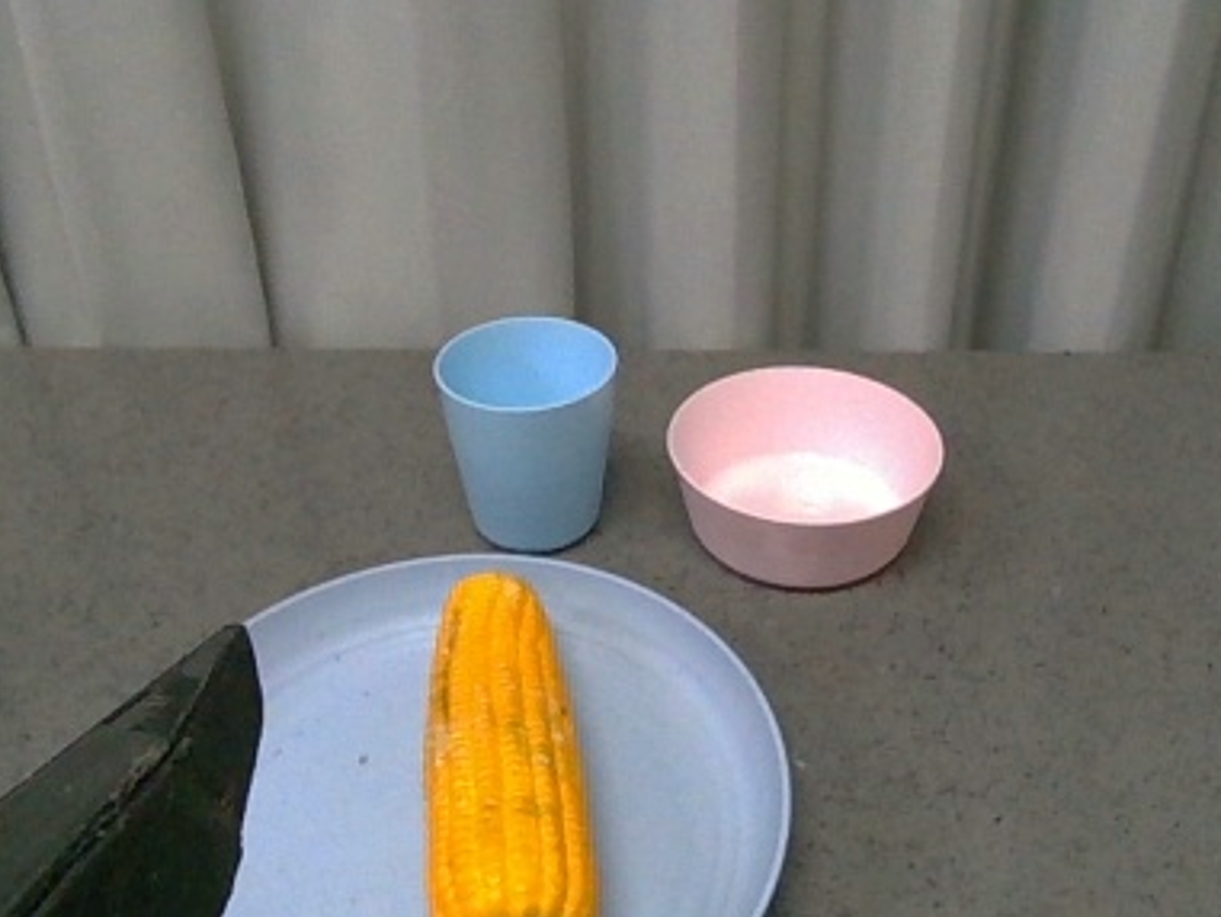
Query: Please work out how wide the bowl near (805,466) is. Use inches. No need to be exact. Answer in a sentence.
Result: The bowl near (805,466) measures 4 inches across.
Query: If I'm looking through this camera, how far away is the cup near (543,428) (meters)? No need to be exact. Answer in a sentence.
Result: Measured from the camera, the cup near (543,428) is 0.52 meters away.
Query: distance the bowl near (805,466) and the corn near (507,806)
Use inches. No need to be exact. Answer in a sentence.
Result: Between the bowl near (805,466) and the corn near (507,806), the distance is 11 inches.
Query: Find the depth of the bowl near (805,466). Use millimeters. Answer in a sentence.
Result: Along the camera's viewing axis, the bowl near (805,466) is 606 millimeters out.
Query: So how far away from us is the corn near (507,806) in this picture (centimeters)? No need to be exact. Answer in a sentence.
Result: Relative to the camera, the corn near (507,806) sits at a depth of 38 centimeters.
